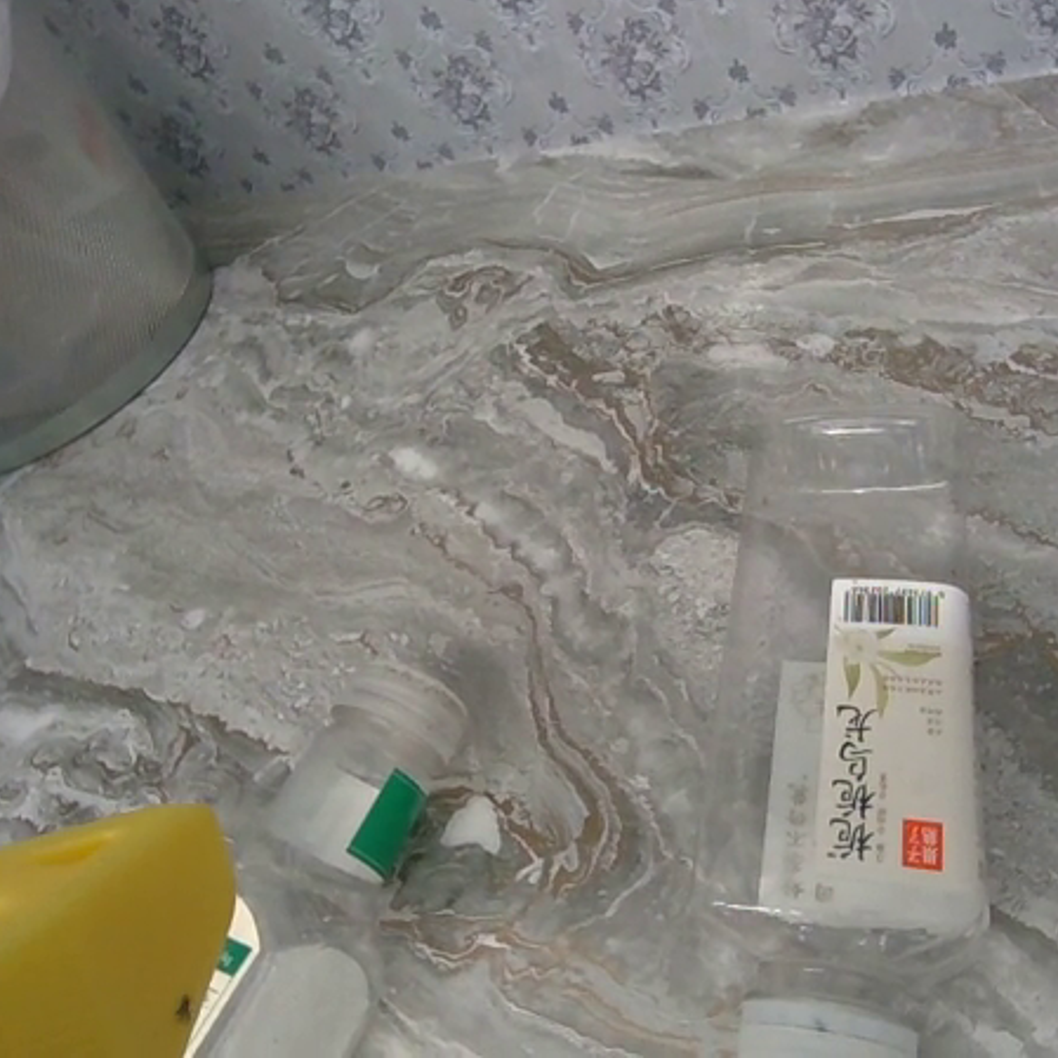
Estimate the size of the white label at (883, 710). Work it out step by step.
Physical span ≈ 8.7 cm
Opposite edges: (871, 923), (891, 580)
Span in pixels = √((891 − 871)² + (923 − 580)²) = 344 px
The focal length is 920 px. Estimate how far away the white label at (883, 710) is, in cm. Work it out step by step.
Distance = focal length × physical span / span in pixels = 920 × 8.7 / 344 = 23.3 cm
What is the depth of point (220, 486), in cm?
44.7
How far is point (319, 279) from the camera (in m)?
0.546
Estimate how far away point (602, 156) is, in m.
0.544
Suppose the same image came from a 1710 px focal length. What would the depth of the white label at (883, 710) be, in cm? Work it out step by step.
Distance = focal length × physical span / span in pixels = 1710 × 8.7 / 344 = 43.2 cm
